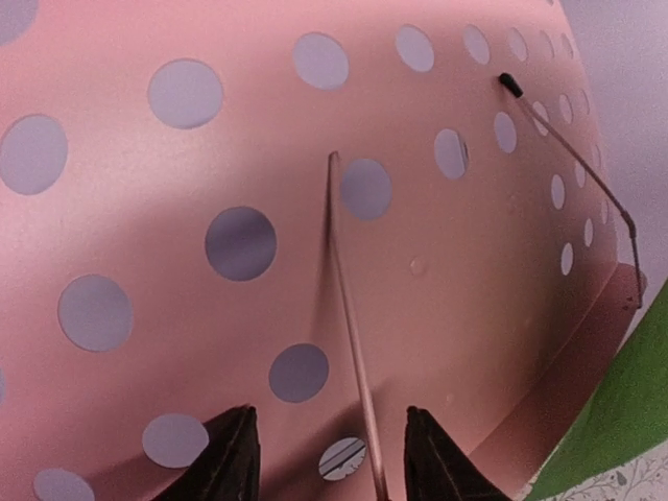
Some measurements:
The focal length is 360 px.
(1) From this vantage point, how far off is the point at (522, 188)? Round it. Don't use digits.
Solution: Fifteen centimetres
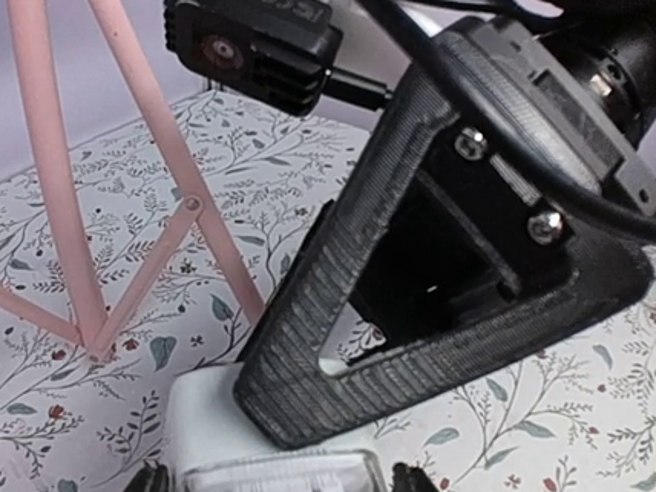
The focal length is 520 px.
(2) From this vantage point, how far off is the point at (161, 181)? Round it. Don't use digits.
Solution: Fifty-six centimetres
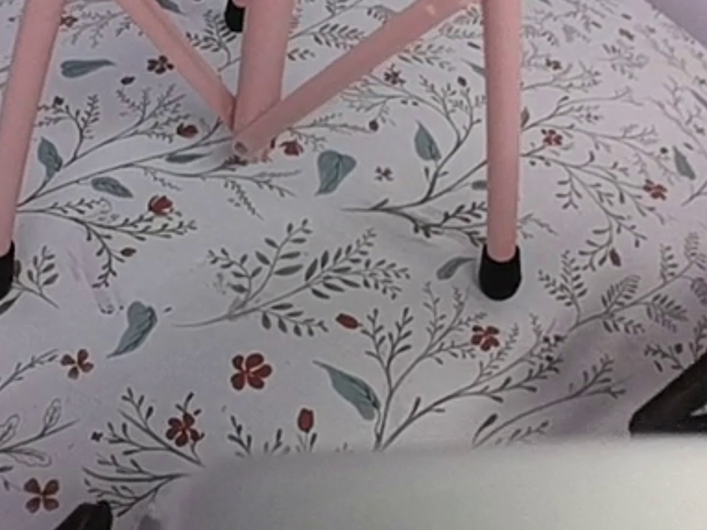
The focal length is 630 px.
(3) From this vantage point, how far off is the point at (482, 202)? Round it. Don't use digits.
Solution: Thirty-three centimetres
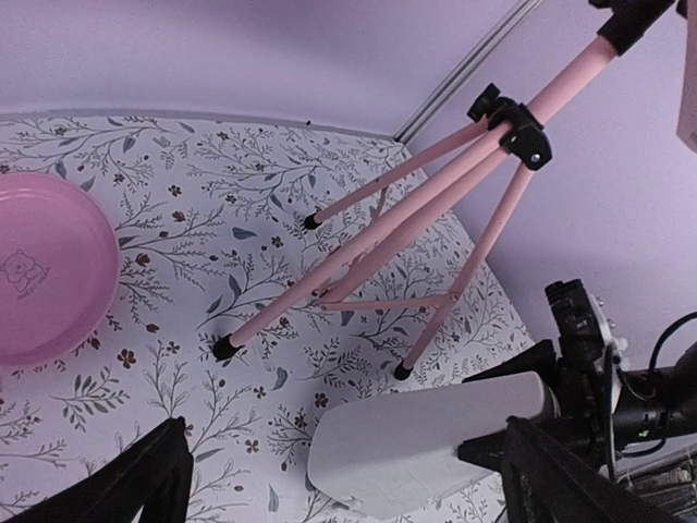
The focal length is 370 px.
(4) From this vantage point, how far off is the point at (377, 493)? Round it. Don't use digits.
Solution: Twenty-seven centimetres
